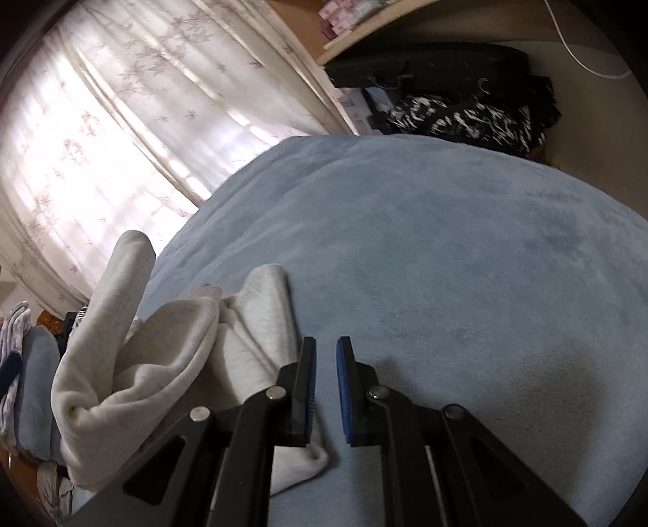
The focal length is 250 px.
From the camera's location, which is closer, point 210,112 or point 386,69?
point 386,69

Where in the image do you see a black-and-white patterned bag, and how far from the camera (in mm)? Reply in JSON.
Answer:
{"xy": [462, 118], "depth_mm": 430}

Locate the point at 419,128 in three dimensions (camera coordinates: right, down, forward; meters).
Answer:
(0.271, -0.430, 0.577)

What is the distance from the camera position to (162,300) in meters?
0.550

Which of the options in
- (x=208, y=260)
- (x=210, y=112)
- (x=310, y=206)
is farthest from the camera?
(x=210, y=112)

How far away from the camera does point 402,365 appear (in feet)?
0.475

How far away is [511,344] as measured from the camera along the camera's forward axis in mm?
109

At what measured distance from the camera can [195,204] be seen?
3.789 feet

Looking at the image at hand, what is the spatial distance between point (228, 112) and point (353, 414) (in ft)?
4.253

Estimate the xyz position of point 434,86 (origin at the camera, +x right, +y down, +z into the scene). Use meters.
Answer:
(0.303, -0.531, 0.477)

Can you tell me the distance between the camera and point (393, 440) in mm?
55

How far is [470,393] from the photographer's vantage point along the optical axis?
0.108 meters

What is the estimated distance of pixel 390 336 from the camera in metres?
0.164

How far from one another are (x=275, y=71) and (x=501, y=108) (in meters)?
0.924

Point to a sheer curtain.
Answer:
(121,121)

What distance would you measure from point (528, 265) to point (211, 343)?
249 mm

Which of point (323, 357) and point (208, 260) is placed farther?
point (208, 260)

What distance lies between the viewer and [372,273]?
8.33 inches

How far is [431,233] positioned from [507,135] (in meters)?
0.510
